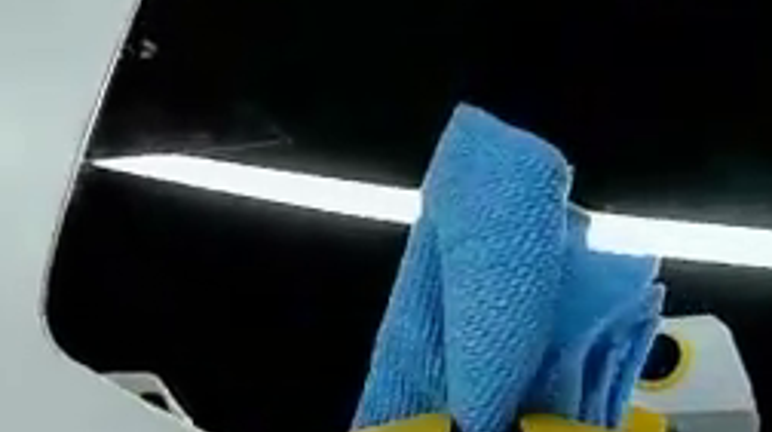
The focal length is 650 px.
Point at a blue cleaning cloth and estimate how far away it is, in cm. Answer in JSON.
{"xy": [513, 320], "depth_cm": 10.0}
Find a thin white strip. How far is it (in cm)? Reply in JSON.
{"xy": [286, 188], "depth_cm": 16.4}
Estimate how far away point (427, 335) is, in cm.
11.1
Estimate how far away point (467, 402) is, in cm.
9.9
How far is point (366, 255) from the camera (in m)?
0.150
